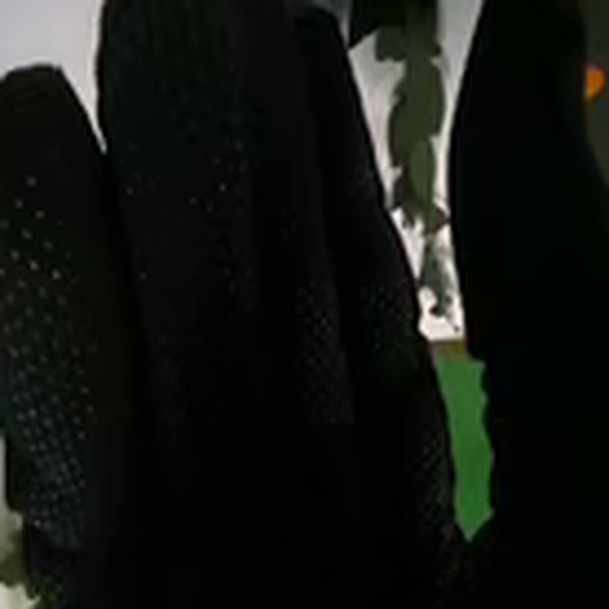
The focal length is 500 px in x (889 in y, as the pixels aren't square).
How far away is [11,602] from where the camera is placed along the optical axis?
287.3cm

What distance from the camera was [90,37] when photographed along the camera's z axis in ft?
0.437

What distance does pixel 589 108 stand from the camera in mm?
148

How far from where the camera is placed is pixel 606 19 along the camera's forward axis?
12.1 centimetres

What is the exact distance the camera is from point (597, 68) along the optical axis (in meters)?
0.134

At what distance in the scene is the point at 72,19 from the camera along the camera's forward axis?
12.8 cm
